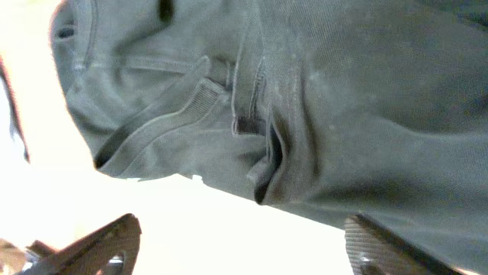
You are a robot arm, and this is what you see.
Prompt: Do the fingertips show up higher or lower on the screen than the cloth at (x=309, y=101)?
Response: In the photo, the fingertips appear lower than the cloth at (x=309, y=101).

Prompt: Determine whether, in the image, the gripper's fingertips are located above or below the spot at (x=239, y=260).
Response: The gripper's fingertips appear above the spot at (x=239, y=260) in the image.

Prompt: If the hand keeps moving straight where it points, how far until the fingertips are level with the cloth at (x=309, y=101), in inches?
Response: Around 2.7 in to go.

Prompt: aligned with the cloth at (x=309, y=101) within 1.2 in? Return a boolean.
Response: false

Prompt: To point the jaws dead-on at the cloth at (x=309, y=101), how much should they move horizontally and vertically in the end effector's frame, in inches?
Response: Shift 1.5 in right and 1.2 in up.

